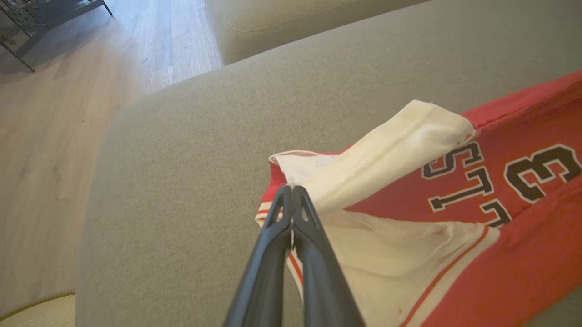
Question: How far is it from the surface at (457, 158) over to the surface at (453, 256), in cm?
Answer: Approximately 9.4cm

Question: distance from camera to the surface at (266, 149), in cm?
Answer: Approximately 25.7cm

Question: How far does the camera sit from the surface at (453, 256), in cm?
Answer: Approximately 16.7cm

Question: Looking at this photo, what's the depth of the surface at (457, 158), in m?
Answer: Approximately 0.211m

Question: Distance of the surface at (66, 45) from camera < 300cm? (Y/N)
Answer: Y

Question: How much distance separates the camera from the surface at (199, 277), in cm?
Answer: Approximately 19.8cm

